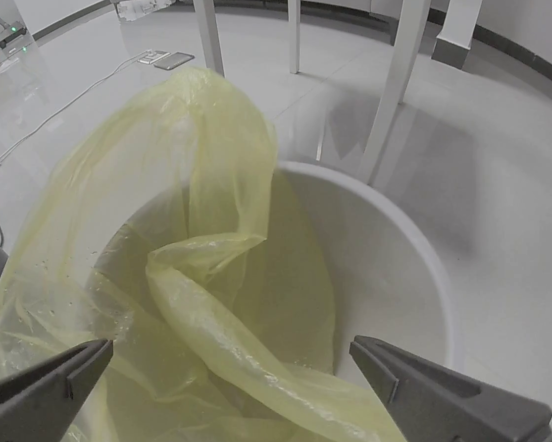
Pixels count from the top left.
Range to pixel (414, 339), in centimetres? 15.1 cm
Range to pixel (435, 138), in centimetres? 58.7 cm
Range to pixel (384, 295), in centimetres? 19.0 cm
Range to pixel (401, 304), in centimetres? 17.1 cm
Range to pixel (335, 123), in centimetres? 60.9 cm
